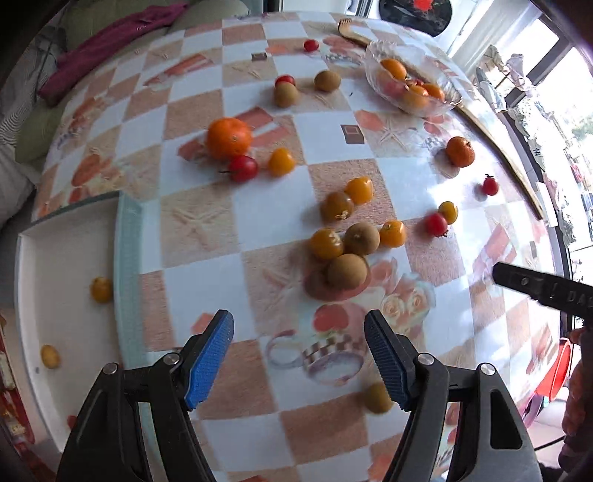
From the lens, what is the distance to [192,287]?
6.19 inches

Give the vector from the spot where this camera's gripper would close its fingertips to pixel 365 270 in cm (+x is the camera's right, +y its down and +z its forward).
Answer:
(4.6, -2.2, 2.2)

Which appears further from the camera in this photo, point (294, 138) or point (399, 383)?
point (294, 138)

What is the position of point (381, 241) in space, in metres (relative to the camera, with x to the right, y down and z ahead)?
(0.065, -0.009, 0.171)

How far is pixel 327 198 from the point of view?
0.537 ft

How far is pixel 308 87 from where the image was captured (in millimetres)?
205

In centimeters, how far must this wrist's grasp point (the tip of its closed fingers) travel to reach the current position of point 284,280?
3.8

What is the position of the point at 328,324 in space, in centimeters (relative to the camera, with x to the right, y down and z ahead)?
(2.2, 5.2, 16.1)

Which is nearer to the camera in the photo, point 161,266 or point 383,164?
point 161,266

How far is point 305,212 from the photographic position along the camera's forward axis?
0.176 metres

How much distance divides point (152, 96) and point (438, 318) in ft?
1.295

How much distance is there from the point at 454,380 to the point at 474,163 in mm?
277

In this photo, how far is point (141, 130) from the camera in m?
0.179

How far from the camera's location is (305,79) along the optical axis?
208 mm

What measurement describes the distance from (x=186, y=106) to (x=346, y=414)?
33.2 centimetres

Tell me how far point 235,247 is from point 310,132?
0.410ft

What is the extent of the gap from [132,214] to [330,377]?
0.200m

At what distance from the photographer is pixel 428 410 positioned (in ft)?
0.153

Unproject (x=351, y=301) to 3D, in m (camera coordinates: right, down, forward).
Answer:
(0.039, 0.036, 0.165)

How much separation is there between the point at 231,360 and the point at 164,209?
13.2 cm

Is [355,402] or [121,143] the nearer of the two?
[355,402]

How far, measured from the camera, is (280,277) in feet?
0.539

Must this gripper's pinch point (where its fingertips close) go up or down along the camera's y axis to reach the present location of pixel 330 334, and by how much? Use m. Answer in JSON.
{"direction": "down", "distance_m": 0.025}

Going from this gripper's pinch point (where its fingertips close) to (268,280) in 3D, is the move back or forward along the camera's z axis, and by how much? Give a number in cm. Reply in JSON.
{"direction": "forward", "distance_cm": 3.3}

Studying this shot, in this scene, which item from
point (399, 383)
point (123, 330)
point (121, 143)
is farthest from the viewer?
point (121, 143)

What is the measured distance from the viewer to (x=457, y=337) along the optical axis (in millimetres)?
166

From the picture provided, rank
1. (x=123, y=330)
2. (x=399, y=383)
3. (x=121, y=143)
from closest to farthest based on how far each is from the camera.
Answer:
(x=399, y=383), (x=123, y=330), (x=121, y=143)
